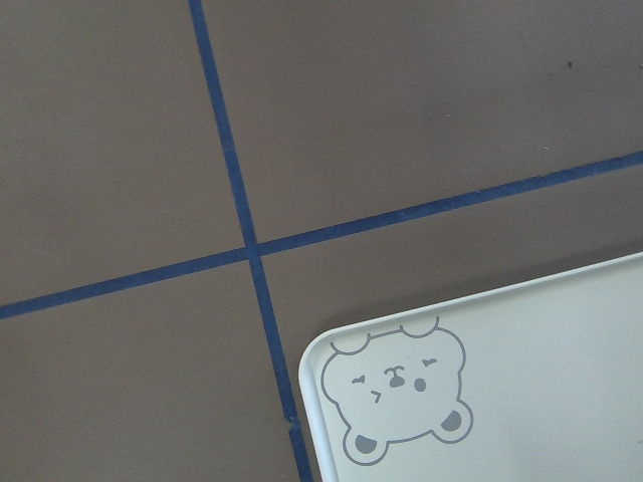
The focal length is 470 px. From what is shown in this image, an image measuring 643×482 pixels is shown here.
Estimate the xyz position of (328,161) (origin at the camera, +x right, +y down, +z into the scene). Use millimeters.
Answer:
(5, -64, 365)

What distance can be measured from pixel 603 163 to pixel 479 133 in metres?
0.102

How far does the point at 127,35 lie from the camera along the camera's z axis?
14.29 inches

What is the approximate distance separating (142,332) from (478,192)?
28.4 cm

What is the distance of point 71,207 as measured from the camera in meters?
0.360

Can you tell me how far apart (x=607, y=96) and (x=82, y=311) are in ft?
1.459

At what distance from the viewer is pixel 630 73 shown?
0.371 m

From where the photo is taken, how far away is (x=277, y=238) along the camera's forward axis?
14.30 inches

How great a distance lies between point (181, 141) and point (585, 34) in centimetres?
33.1

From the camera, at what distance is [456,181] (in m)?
0.367

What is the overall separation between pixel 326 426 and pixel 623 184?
30.2 centimetres

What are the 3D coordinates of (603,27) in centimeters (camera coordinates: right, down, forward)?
(22.5, -17.3, 37.1)

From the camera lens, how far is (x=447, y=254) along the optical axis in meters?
0.366

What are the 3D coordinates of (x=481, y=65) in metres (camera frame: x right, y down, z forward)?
(0.126, -0.141, 0.369)

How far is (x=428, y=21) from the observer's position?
368 millimetres

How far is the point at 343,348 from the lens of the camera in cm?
36.0

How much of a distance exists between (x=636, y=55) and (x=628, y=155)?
0.081 metres

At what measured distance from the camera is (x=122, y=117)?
362mm
